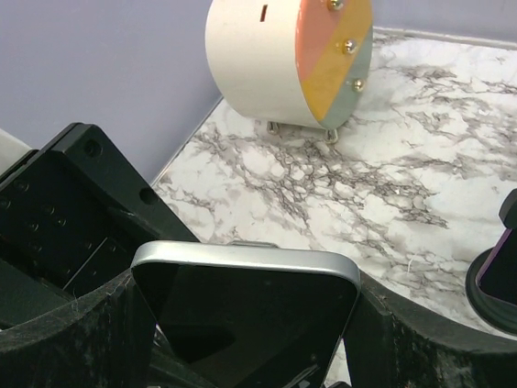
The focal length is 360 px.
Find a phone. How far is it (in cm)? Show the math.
Position in the image: (249, 321)
Edges: (154, 315), (344, 330)
Size in the image = √((344 - 154)² + (330 - 315)²) = 191 px
Actual size ≈ 6.5 cm
Depth = focal length · actual size / size in the image = 360 · 6.5 / 191 = 12.3 cm
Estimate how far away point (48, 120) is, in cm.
63.2
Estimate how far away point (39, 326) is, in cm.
8.1
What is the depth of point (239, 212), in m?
0.65
